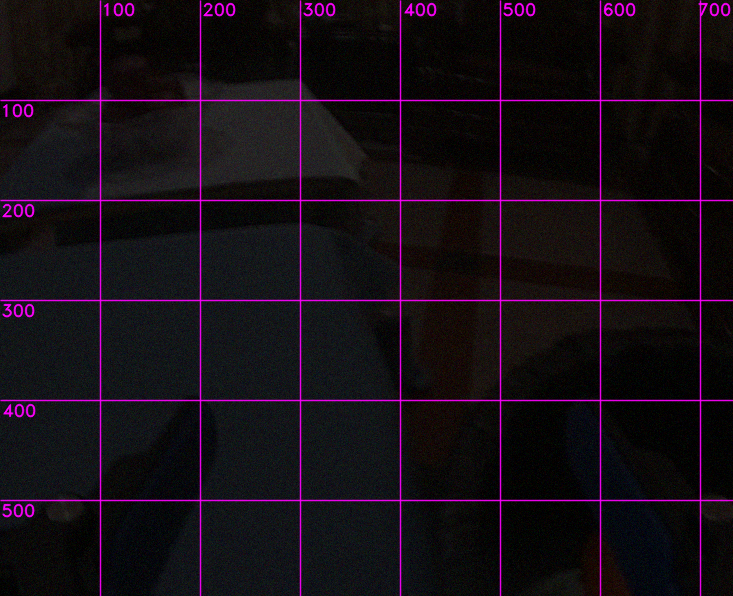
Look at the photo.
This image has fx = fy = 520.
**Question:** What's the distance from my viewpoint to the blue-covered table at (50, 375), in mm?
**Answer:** Roughly 344 millimeters from the viewpoint.

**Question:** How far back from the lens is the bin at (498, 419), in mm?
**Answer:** Around 285 millimeters.

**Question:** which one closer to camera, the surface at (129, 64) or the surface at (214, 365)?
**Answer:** The surface at (214, 365), it seems.

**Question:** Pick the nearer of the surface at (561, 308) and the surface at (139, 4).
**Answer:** The closer one is the surface at (561, 308).

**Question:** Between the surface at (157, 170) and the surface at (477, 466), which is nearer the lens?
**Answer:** The surface at (477, 466) is in front.

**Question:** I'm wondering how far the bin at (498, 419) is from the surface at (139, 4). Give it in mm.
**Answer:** About 3283 millimeters apart.

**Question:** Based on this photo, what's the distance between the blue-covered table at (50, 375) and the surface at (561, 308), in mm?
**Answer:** 1143 millimeters or so.

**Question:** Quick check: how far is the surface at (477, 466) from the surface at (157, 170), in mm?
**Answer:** Around 578 millimeters, point to point.

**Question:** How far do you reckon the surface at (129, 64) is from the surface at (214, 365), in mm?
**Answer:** Estimated: 514 millimeters.

